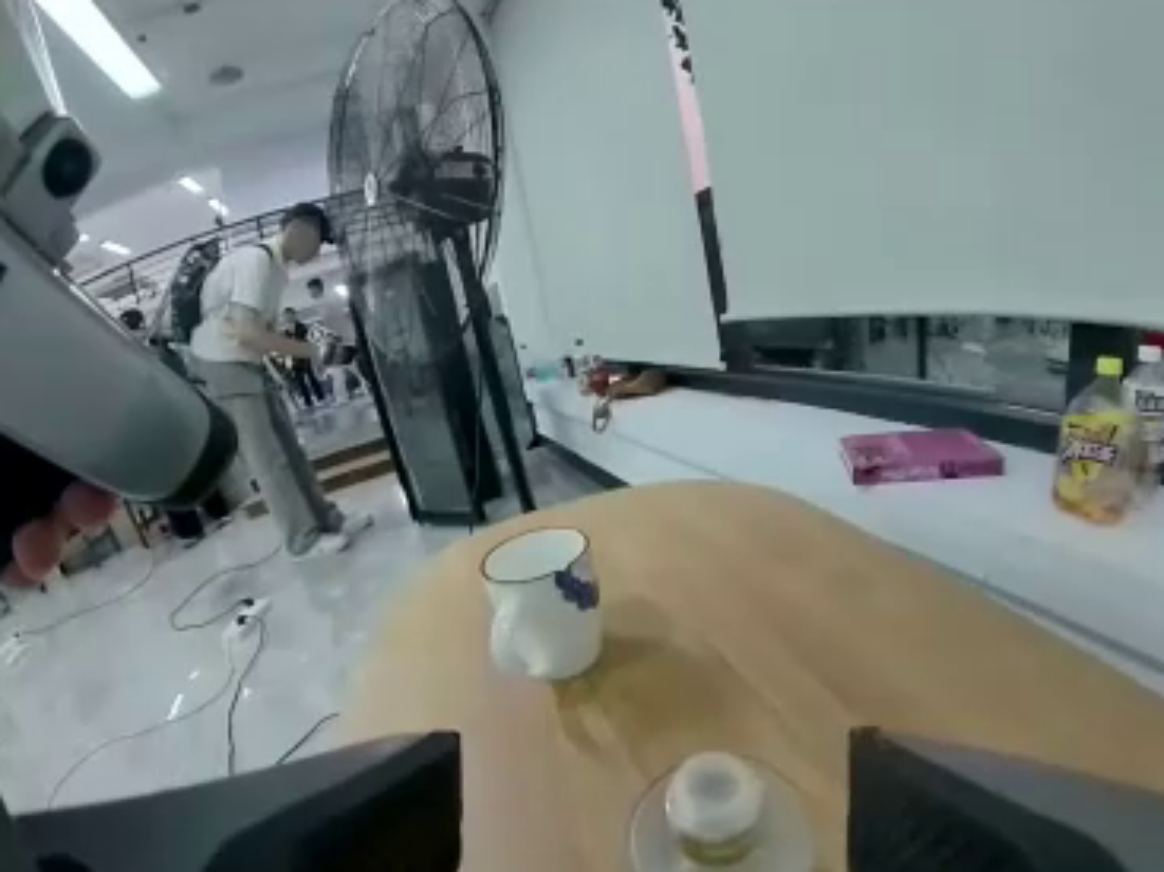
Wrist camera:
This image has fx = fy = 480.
In this image, is the white mug narrower than 10 centimetres?
A: No B: Yes

B

Let me know the length of the white mug.
A: 5 centimetres B: 11 centimetres

B

Depth estimate for the white mug, please.
A: 30 centimetres B: 65 centimetres C: 14 centimetres

A

What is the direct line distance between the small container at pixel (721, 870) and the white mug at pixel (540, 604)?
A: 20 centimetres B: 41 centimetres C: 4 centimetres D: 9 centimetres

A

